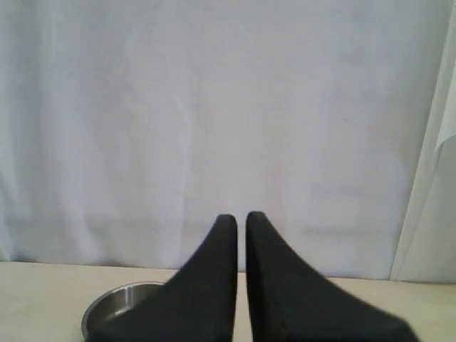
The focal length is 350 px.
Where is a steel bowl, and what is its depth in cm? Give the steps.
Position in the image: (117, 301)
Opposite edges: (81, 325), (148, 281)
Size in pixels = sqrt((148 - 81)**2 + (325 - 281)**2) = 80 px
Real size ~ 14.1 cm
Depth = focal length * real size / size in pixels = 350 * 14.1 / 80 = 61.7 cm
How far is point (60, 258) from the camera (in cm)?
83.0
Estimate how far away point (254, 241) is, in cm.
9.5
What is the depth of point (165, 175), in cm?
75.6
